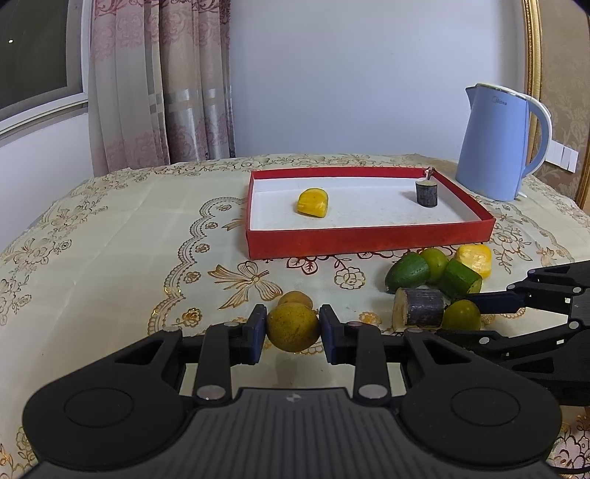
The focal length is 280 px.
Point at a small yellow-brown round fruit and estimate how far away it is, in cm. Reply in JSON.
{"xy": [291, 325], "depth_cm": 13.2}
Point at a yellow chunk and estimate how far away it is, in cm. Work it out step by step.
Pixel: (312, 202)
Edges: (298, 198), (327, 204)
Apparent size = √((327 − 298)² + (204 − 198)²) = 30 px
True size ≈ 3.9 cm
Depth = focal length × true size / apparent size = 280 × 3.9 / 30 = 36.4 cm
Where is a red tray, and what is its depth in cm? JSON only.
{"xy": [373, 210], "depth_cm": 37.4}
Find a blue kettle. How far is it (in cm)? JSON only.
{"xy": [492, 167], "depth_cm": 42.2}
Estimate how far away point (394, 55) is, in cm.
88.1
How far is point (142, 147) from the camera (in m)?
0.72
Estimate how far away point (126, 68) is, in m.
0.58
